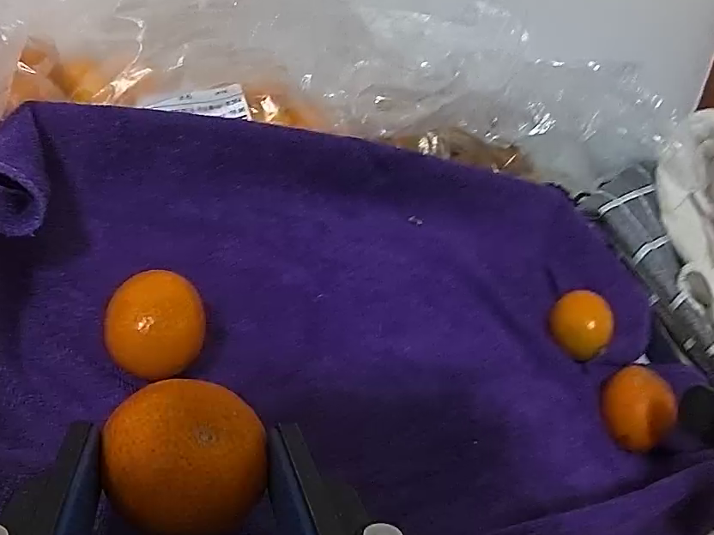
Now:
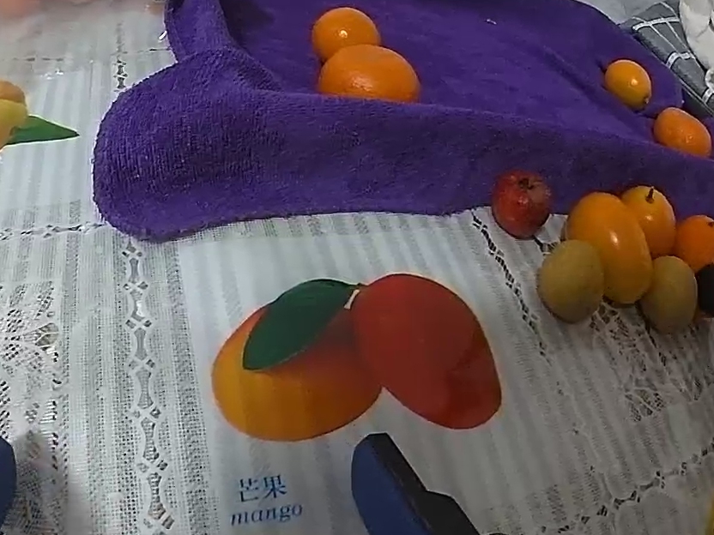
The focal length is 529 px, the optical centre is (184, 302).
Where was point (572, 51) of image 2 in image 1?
[517, 267]
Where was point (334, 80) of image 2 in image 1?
hidden
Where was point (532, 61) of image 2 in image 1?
[457, 293]
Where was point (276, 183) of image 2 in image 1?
out of view
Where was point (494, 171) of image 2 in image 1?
out of view
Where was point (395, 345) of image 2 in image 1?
out of view
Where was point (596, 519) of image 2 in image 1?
out of view
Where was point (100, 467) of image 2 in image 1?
out of view
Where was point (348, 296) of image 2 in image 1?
out of view
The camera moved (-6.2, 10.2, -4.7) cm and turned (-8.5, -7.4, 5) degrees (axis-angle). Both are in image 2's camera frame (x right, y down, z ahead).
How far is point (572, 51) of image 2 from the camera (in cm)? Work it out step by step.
Match in image 1: (517, 267)
Lens distortion: too large to triangulate
Estimated depth ≈ 25.9 cm
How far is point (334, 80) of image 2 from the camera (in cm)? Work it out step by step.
Match in image 1: hidden, so can't triangulate
Estimated depth ≈ 17.7 cm
